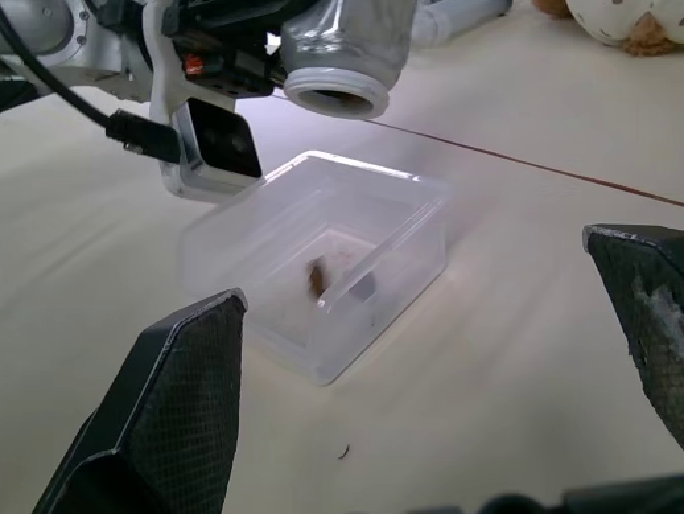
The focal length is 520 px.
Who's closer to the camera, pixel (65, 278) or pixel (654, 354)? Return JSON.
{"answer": "pixel (654, 354)"}
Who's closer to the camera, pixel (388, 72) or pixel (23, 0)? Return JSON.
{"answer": "pixel (388, 72)"}
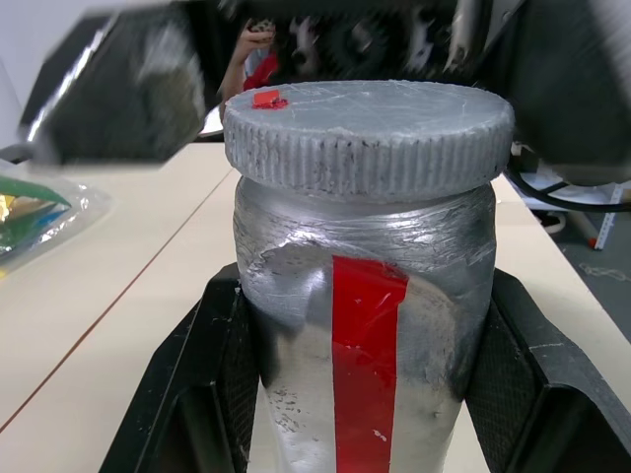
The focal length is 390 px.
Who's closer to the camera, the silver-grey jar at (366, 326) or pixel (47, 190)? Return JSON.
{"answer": "silver-grey jar at (366, 326)"}
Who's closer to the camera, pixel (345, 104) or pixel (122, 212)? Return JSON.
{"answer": "pixel (345, 104)"}
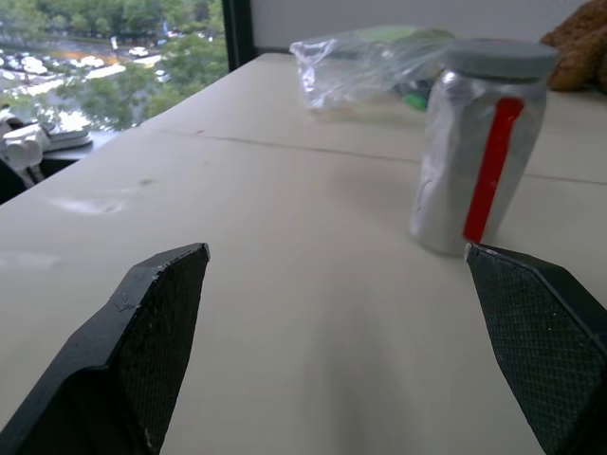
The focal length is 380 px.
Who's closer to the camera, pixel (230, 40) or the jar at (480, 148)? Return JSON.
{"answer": "jar at (480, 148)"}
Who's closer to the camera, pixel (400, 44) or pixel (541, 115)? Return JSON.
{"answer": "pixel (541, 115)"}
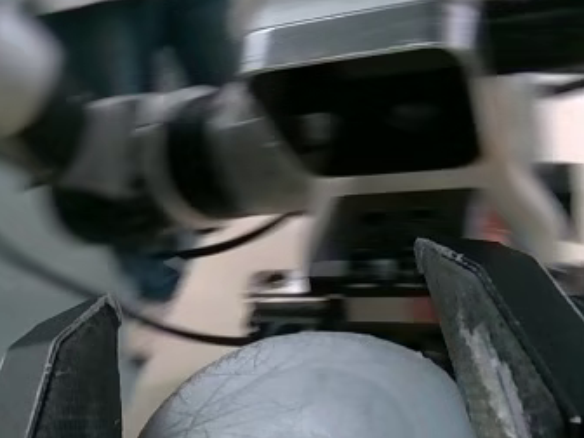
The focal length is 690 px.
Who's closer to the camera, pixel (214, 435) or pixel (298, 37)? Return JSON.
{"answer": "pixel (214, 435)"}
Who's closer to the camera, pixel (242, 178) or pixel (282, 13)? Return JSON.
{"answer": "pixel (282, 13)"}
